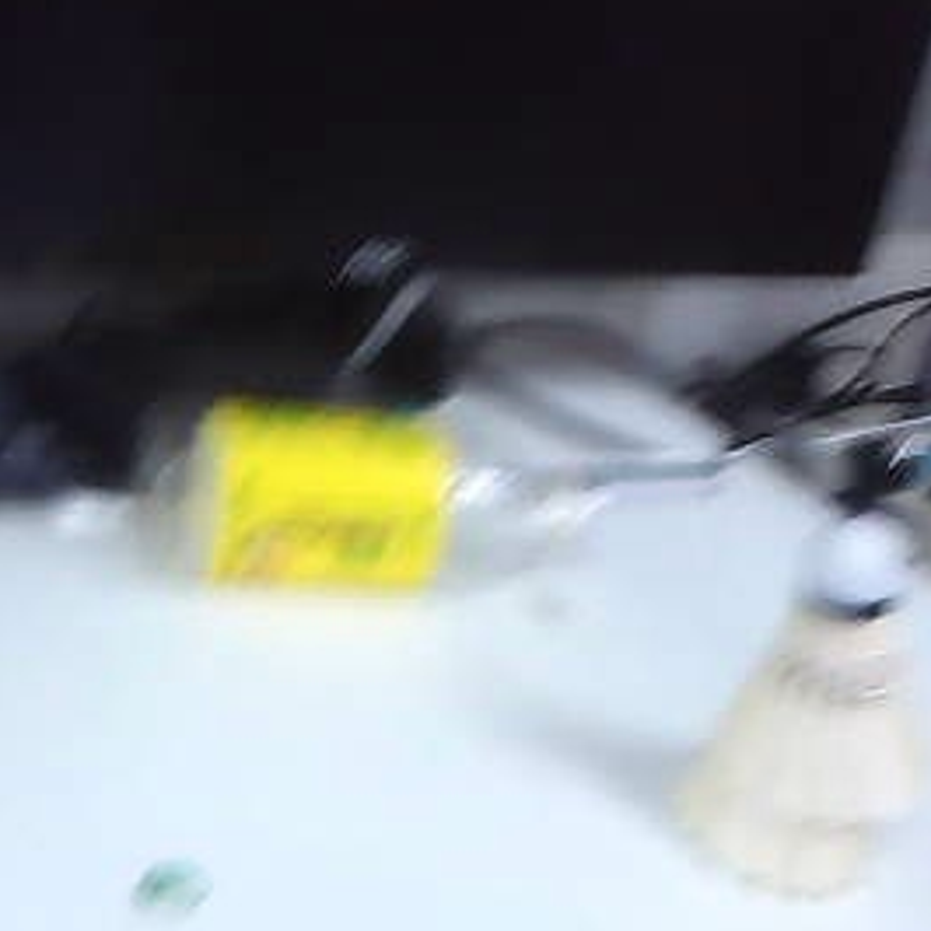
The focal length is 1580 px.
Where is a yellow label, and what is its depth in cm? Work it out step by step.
Pixel: (320, 498)
Edges: (196, 489), (444, 497)
Apparent size = √((444 − 196)² + (497 − 489)²) = 248 px
Actual size ≈ 8.8 cm
Distance = focal length × actual size ÷ apparent size = 1580 × 8.8 ÷ 248 = 56.1 cm
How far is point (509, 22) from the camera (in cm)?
62.0
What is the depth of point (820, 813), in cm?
46.8
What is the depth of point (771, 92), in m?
0.697
